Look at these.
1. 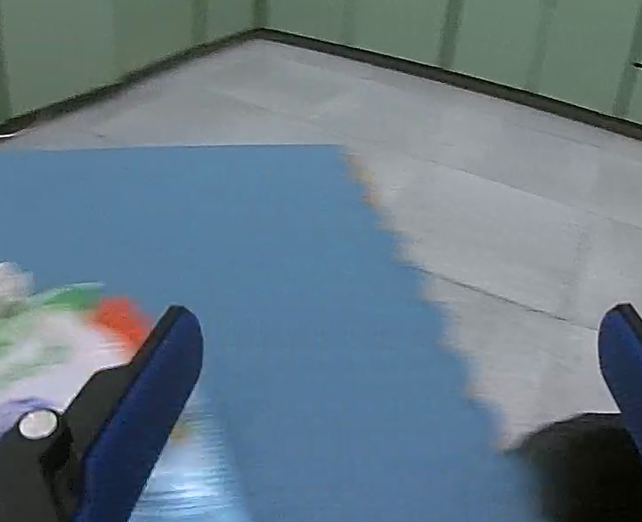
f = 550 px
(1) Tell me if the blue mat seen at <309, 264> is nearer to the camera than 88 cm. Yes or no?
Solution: yes
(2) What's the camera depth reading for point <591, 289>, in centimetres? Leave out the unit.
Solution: 113.2
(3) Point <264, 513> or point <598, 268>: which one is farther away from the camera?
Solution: point <598, 268>
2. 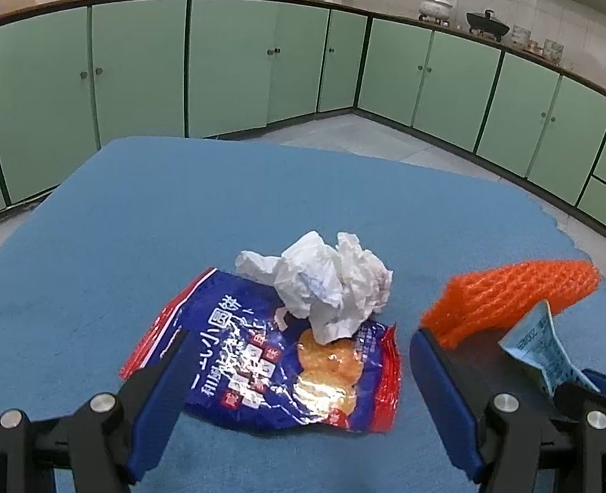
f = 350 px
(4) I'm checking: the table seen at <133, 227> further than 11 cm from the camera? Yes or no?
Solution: yes
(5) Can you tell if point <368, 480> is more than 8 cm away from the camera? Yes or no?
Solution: yes
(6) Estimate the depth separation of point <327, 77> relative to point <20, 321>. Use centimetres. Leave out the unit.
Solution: 184.0
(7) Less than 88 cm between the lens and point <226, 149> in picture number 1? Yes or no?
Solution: yes
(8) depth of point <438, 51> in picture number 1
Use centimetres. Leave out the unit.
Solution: 204.3
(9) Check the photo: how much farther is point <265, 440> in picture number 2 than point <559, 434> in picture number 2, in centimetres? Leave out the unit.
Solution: 8.3
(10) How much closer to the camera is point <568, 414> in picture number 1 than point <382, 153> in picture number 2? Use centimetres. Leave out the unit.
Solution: 97.6
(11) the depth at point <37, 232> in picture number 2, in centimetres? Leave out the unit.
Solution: 23.9
